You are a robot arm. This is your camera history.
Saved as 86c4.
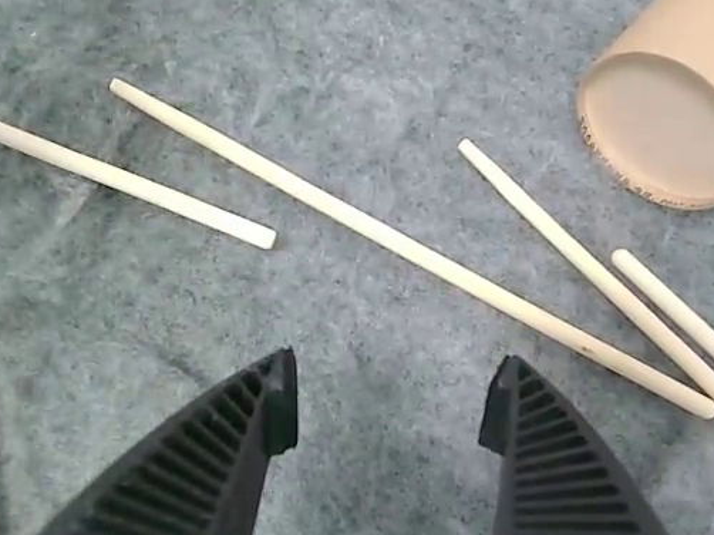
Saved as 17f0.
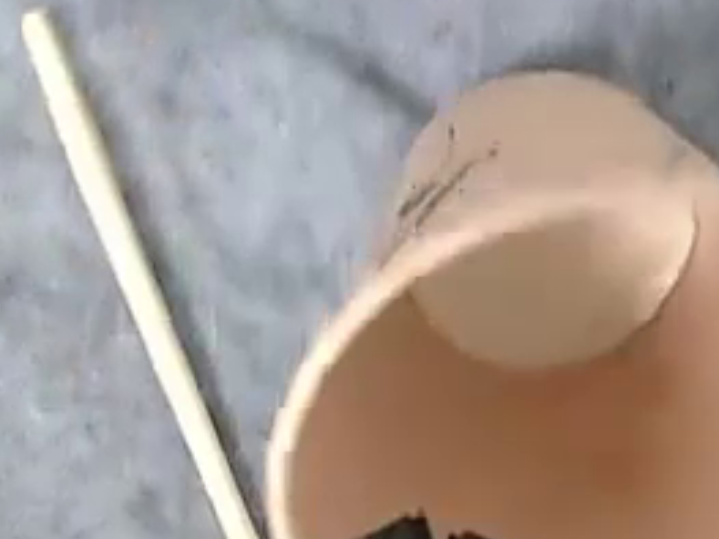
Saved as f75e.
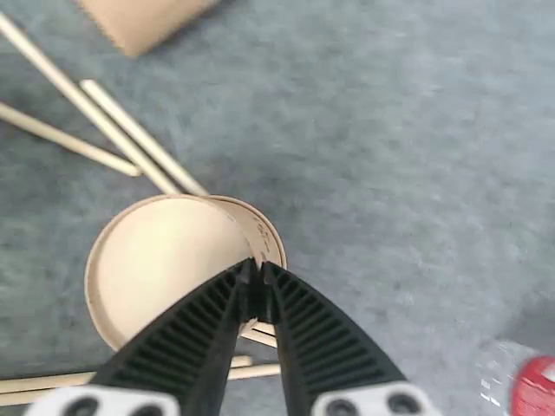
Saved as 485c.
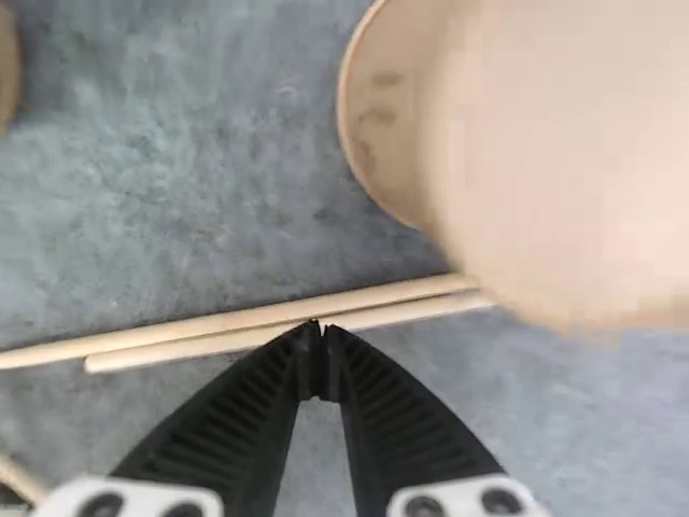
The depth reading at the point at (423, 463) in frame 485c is 84 mm.
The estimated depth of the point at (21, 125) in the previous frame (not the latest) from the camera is 191 mm.
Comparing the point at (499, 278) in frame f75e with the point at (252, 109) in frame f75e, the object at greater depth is the point at (499, 278) in frame f75e.
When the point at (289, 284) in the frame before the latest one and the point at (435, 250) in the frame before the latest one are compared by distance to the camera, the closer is the point at (289, 284) in the frame before the latest one.
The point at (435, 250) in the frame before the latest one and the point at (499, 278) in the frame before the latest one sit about 73 mm from each other.
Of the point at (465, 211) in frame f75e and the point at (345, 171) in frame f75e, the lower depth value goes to the point at (345, 171) in frame f75e.
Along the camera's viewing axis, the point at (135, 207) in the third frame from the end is 231 mm out.
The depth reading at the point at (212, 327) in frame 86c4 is 169 mm.
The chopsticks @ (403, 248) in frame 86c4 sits 183 mm from the camera.
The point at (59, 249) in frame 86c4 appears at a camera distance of 173 mm.
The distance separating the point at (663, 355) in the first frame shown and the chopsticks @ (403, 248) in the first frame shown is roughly 76 mm.
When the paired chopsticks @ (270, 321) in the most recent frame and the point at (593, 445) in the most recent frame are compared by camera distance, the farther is the point at (593, 445) in the most recent frame.
